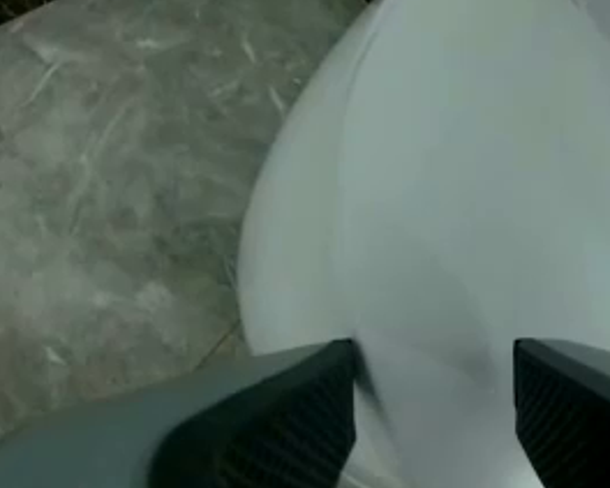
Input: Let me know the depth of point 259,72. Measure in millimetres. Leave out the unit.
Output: 632
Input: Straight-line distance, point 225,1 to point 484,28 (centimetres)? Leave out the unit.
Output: 69.4
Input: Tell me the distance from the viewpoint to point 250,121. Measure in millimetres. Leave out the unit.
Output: 605
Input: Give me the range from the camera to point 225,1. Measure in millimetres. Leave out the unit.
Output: 639
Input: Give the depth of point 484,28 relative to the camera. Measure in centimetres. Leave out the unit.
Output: 12.3
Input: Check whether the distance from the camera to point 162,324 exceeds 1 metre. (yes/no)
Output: No
